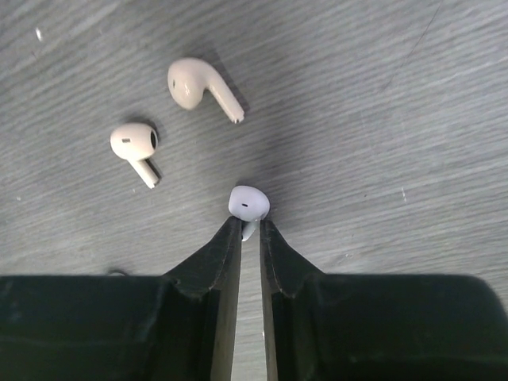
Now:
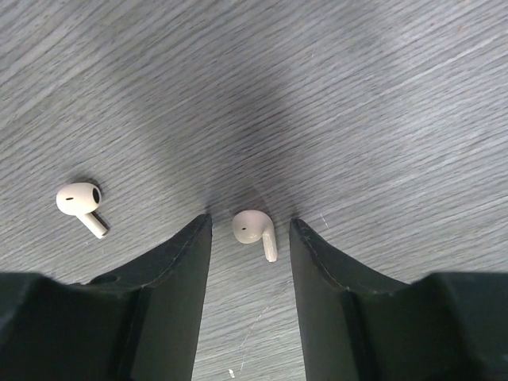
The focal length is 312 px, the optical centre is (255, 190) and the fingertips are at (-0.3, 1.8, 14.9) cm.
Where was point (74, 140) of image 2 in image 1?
[134, 73]
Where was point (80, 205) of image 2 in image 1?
[135, 150]
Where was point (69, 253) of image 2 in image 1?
[113, 199]
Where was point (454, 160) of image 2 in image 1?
out of view
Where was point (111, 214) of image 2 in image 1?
[165, 163]
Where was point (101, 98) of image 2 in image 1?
[173, 24]
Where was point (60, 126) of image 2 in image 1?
[120, 54]
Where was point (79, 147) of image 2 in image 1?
[139, 81]
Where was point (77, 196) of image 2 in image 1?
[134, 139]
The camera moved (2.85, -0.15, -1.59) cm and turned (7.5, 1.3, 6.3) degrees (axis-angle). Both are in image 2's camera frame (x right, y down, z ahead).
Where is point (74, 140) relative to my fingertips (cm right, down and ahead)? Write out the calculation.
Match in image 1: (134, 73)
Lens distortion: small
Without the rotation = (134, 73) rotated by (-7.5, -1.3, -6.3) degrees = (121, 130)
Disparity in x = 121 − 74 = 47 px
Pixels from centre = 121 − 255 = -134 px
Depth = (focal length × move right − pixels from centre × move ahead) ÷ disparity = (312 × 2.85 − (-134) × (-1.59)) ÷ 47 = (889.2 − 213.06) ÷ 47 = 676.14 ÷ 47 = 14.4 cm
Right of the camera = (x − centre x) × depth ÷ focal length = (74 − 255) × 14.4 ÷ 312 = -8.4 cm
Down from the camera = (y − centre y) × depth ÷ focal length = (140 − 190) × 14.4 ÷ 312 = -2.3 cm
Offset = (right, down, depth) − fingertips = (-8.4, -2.3, 14.4) − (-0.3, 1.8, 14.9) = (-8.1, -4.1, -0.5) cm
Between the fingers? no
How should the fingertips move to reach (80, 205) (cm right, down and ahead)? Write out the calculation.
Match in image 1: (135, 150)
Lens distortion: small
Without the rotation = (135, 150) rotated by (-7.5, -1.3, -6.3) degrees = (126, 205)
Disparity in x = 126 − 80 = 46 px
Pixels from centre = 126 − 255 = -129 px
Depth = (focal length × move right − pixels from centre × move ahead) ÷ disparity = (312 × 2.85 − (-129) × (-1.59)) ÷ 46 = (889.2 − 205.11) ÷ 46 = 684.09 ÷ 46 = 14.9 cm
Right of the camera = (x − centre x) × depth ÷ focal length = (80 − 255) × 14.9 ÷ 312 = -8.4 cm
Down from the camera = (y − centre y) × depth ÷ focal length = (205 − 190) × 14.9 ÷ 312 = 0.7 cm
Offset = (right, down, depth) − fingertips = (-8.4, 0.7, 14.9) − (-0.3, 1.8, 14.9) = (-8.1, -1.1, 0.0) cm
Between the fingers? no
